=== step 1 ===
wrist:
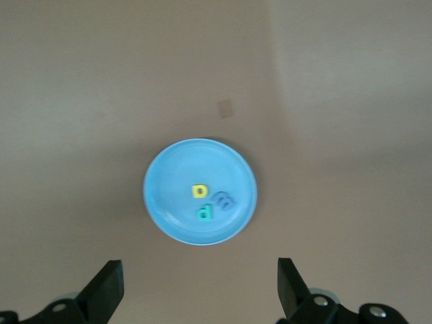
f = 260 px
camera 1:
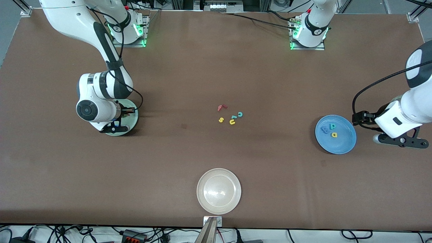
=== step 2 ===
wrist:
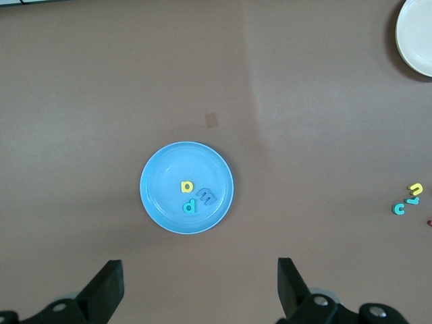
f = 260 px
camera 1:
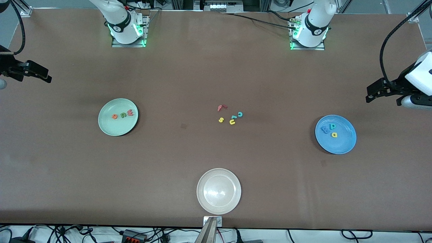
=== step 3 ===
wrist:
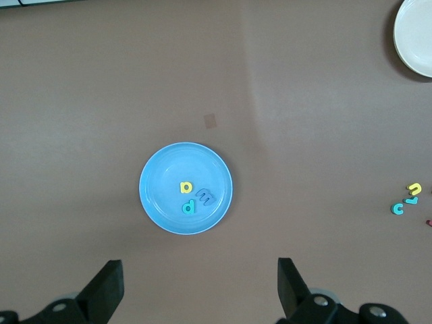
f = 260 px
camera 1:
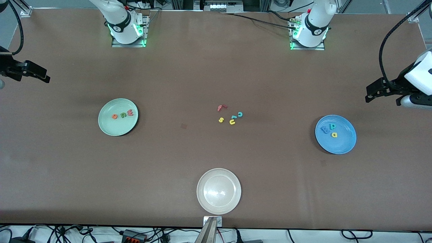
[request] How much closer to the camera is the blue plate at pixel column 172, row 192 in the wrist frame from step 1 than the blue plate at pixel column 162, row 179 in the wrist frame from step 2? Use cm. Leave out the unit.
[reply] 8.7
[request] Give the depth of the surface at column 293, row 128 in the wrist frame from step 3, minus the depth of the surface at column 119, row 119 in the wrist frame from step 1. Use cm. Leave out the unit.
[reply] 10.5
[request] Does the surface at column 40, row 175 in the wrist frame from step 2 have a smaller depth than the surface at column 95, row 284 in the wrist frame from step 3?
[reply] Nope.
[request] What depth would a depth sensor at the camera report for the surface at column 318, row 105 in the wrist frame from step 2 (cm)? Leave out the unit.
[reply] 56.2
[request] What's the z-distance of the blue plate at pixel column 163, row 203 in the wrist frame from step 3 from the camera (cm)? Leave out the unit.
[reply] 57.3
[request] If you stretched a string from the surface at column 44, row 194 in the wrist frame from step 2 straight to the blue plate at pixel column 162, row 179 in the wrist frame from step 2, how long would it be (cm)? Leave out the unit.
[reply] 27.0
